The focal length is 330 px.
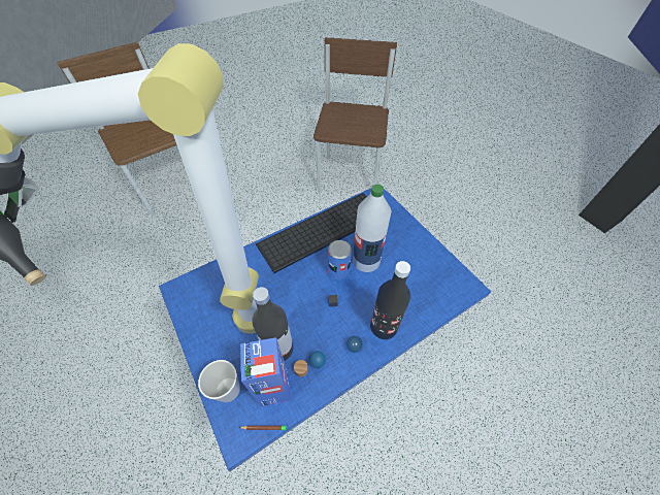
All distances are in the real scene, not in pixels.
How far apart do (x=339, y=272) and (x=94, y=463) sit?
1.394m

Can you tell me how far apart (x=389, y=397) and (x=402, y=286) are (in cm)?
105.8

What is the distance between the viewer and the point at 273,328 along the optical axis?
28.22 inches

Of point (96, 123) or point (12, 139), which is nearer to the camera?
point (96, 123)

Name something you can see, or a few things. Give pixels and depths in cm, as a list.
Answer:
- cup (220,382): 83.7 cm
- keyboard (310,234): 110.5 cm
- bottle (391,303): 75.5 cm

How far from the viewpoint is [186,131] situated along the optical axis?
41.2 cm

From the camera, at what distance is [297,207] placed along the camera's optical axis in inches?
90.36

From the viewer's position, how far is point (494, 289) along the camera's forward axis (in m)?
1.919

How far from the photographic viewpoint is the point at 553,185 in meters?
2.435

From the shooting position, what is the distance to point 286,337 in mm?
783

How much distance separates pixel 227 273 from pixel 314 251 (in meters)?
0.403

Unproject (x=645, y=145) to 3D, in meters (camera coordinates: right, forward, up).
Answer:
(1.686, 1.789, 0.544)

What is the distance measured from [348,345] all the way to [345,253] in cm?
24.8

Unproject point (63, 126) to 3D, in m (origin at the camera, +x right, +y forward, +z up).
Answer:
(-0.376, 0.472, 0.171)

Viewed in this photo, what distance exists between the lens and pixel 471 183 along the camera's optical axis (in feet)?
8.025

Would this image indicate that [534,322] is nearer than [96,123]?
No

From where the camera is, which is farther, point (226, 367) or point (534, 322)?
point (534, 322)

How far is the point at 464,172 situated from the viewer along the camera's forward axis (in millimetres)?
2513
